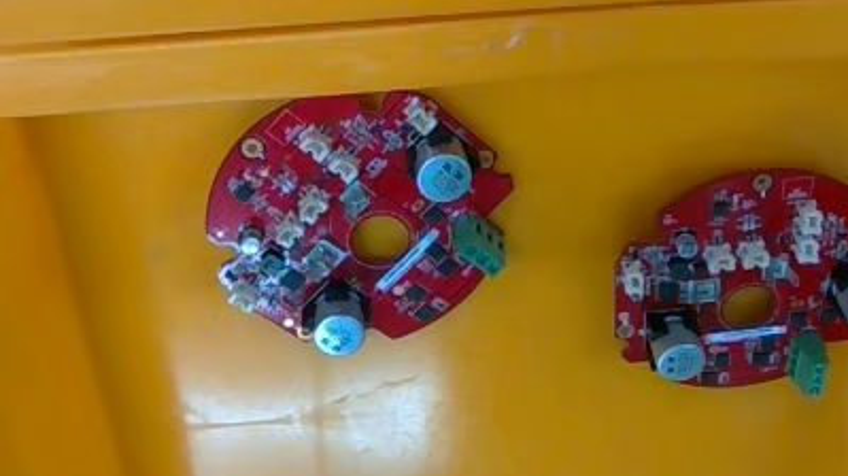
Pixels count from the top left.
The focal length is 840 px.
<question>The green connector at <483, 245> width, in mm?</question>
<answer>19 millimeters</answer>
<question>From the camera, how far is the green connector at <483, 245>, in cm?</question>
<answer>26.2 centimeters</answer>
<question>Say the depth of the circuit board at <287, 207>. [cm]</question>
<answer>25.7 centimeters</answer>
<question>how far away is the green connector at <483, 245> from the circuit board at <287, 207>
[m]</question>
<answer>0.061 meters</answer>
